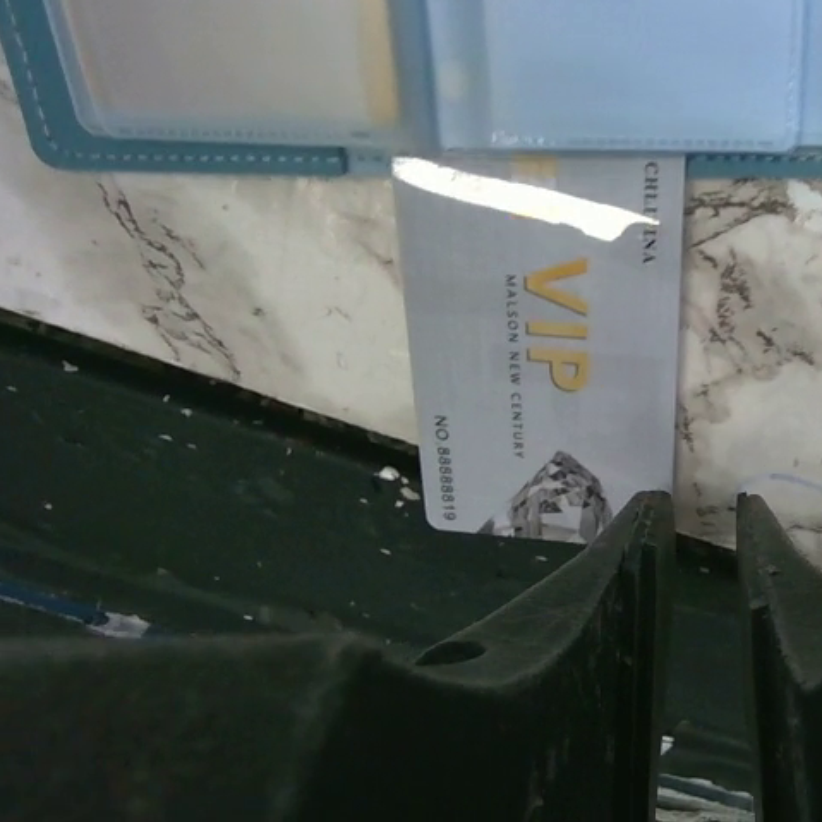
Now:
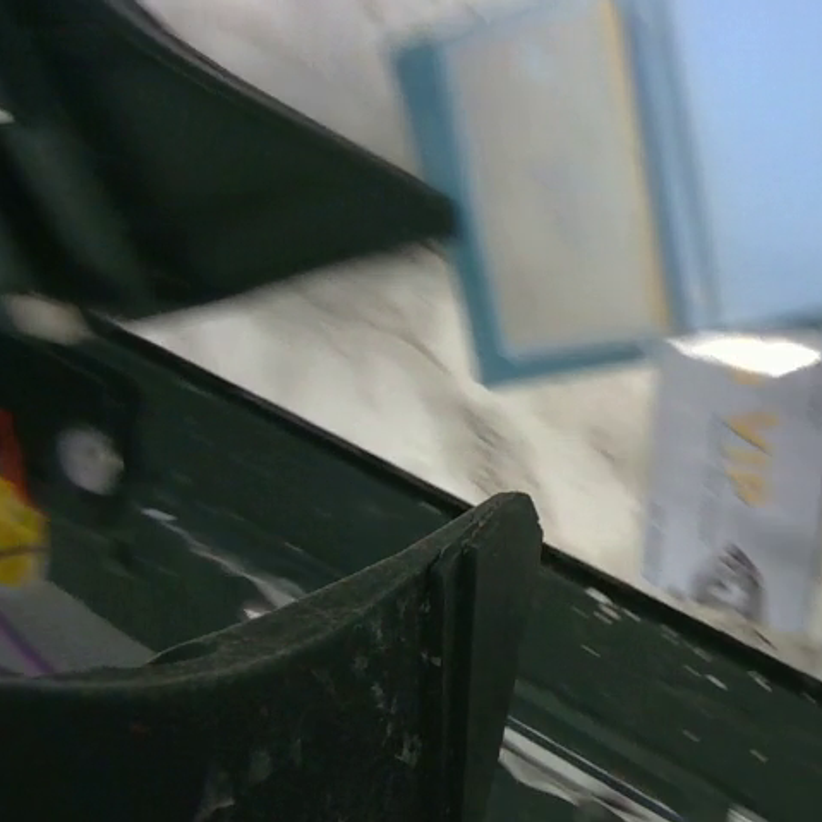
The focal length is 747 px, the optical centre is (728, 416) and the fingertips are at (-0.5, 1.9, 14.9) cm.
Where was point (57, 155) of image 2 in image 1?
out of view
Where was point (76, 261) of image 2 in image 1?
out of view
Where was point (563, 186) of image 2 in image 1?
out of view
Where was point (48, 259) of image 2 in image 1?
out of view
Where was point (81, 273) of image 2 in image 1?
out of view
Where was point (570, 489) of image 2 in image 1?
[321, 317]
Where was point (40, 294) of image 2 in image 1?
out of view
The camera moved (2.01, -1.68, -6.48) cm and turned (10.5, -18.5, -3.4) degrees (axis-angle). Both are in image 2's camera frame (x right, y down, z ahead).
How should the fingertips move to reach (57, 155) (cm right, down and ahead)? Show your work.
Match in image 1: out of view, so can't triangulate
Depth by eye ≈ 16.2 cm
Right of the camera ≈ -14.8 cm
Down from the camera ≈ -5.7 cm
Offset = (right, down, depth) − fingertips = (-14.8, -5.7, 16.2) − (-0.5, 1.9, 14.9) = (-14.3, -7.6, 1.3) cm
Between the fingers? no
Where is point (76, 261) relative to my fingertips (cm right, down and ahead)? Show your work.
Match in image 1: out of view, so can't triangulate
Depth by eye ≈ 17.2 cm
Right of the camera ≈ -15.3 cm
Down from the camera ≈ -3.6 cm
Offset = (right, down, depth) − fingertips = (-15.3, -3.6, 17.2) − (-0.5, 1.9, 14.9) = (-14.8, -5.5, 2.3) cm
Between the fingers? no
